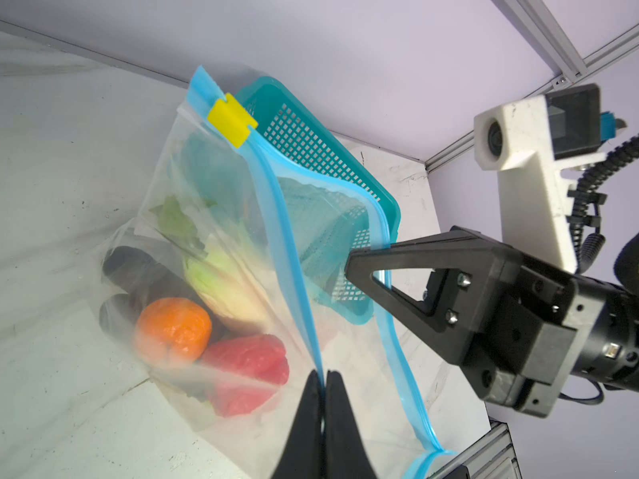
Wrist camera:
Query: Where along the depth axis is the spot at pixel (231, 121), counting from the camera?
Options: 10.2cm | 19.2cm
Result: 10.2cm
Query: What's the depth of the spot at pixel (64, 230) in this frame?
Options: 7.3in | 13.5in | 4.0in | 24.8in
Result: 13.5in
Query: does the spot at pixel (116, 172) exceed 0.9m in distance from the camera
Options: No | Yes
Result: No
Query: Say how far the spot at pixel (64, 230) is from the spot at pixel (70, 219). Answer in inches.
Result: 0.6in.
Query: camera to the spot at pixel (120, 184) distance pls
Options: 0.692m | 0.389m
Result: 0.389m
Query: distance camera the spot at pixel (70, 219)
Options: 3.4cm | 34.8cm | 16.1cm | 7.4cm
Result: 34.8cm
